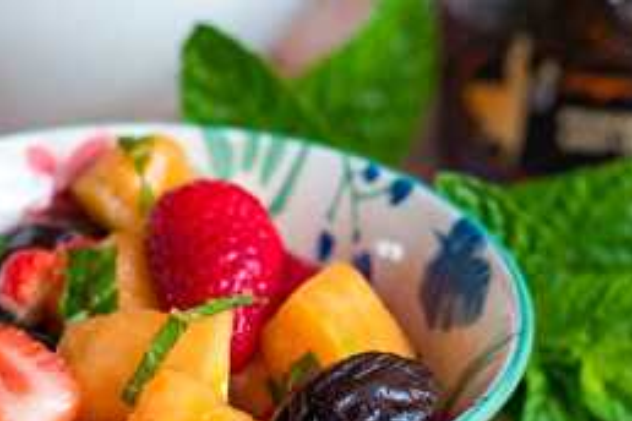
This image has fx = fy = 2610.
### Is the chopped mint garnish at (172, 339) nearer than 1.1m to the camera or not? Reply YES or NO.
YES.

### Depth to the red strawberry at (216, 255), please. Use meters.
0.520

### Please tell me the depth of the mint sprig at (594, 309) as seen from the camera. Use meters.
0.568

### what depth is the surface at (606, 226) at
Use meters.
0.586

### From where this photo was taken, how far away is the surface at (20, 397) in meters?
0.483

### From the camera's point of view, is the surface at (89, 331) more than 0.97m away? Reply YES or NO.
NO.

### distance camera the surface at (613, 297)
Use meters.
0.568

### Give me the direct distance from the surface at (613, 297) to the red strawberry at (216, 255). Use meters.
0.098

